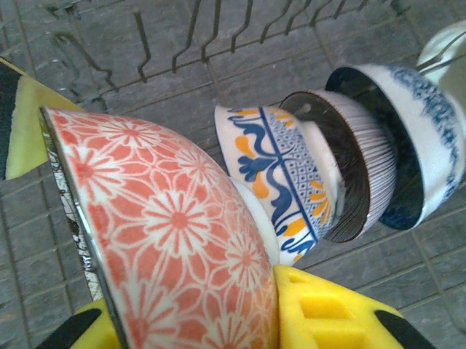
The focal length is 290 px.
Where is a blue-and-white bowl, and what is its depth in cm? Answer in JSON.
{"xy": [423, 123], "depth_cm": 14.4}
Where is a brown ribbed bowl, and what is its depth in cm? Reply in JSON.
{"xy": [360, 143], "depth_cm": 15.7}
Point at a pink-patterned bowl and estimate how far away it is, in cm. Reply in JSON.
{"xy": [175, 241], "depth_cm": 5.5}
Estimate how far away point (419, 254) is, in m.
0.26
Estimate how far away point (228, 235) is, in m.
0.06
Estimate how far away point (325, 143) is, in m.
0.17
